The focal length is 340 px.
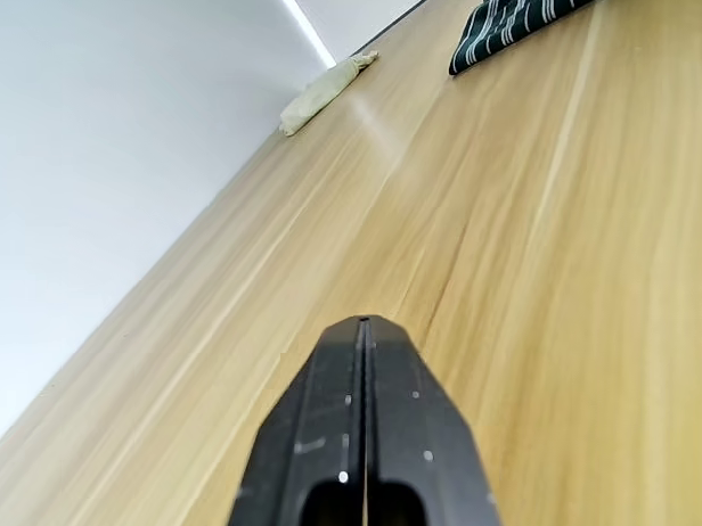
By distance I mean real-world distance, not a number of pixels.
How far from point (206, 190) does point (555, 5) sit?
26.83 inches

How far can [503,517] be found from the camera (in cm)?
9.4

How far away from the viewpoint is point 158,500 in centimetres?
19.1

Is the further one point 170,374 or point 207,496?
point 170,374

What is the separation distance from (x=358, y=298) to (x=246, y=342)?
0.103m

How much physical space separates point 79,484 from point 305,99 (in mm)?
658

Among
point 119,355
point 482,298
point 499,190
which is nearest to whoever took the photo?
point 482,298

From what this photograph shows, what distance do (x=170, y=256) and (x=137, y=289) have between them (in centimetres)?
8.2

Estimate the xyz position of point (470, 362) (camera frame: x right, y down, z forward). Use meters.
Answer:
(0.047, 0.040, 0.133)

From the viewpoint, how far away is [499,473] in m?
0.102

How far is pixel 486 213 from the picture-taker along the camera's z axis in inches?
7.28

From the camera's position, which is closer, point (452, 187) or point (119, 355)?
point (452, 187)

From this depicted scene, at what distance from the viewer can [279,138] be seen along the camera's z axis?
0.744 m

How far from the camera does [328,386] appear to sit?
6.4cm

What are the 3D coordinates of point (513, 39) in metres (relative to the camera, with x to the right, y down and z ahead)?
(0.141, -0.194, 0.310)

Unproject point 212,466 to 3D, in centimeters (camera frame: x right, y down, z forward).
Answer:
(-7.6, 11.1, 18.4)

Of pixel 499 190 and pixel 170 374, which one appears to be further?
pixel 170 374

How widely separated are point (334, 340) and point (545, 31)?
1.111 ft

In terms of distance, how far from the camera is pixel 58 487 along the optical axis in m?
0.281

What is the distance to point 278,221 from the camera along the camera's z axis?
1.315ft

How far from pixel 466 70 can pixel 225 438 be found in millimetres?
371

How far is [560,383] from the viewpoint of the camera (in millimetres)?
109

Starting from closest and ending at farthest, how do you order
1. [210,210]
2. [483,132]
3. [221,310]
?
[483,132]
[221,310]
[210,210]
